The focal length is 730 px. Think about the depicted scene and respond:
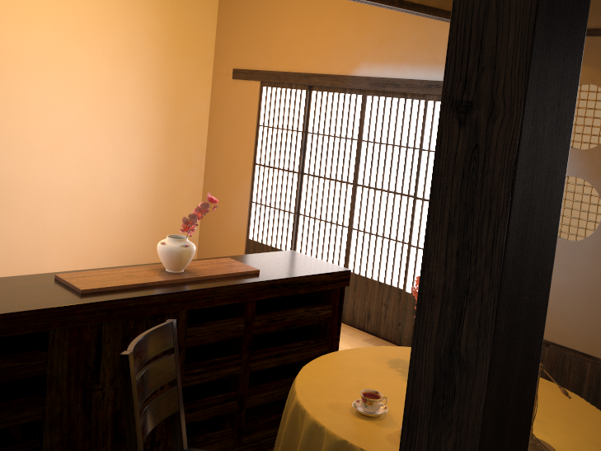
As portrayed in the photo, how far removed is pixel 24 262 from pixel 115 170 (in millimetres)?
1217

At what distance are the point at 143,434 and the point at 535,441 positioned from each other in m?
1.42

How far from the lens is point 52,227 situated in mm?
6704

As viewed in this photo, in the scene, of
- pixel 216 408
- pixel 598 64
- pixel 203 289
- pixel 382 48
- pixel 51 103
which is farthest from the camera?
pixel 51 103

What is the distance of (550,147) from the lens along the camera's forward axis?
2.66 feet

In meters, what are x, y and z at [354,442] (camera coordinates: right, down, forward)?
(0.19, 0.77, 2.68)

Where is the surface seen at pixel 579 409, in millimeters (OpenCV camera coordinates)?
(1179, 773, 3223)

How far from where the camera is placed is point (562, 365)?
4.94 meters

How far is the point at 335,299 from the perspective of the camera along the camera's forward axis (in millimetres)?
4066

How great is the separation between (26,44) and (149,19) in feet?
4.17

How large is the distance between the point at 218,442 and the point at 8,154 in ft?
12.4

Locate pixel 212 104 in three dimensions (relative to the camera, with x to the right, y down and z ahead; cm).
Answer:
(-93, -128, 761)

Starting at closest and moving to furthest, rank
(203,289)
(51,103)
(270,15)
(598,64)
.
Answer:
1. (203,289)
2. (598,64)
3. (51,103)
4. (270,15)

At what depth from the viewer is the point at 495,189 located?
0.79m

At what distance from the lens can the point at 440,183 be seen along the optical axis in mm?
842

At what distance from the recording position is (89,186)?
6.88 m

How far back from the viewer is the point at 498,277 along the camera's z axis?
0.79 meters

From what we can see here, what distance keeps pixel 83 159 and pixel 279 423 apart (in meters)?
3.80

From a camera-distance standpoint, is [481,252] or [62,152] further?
[62,152]

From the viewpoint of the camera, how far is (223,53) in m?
7.42

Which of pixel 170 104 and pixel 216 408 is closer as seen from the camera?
pixel 216 408

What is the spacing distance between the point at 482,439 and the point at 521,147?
322 mm
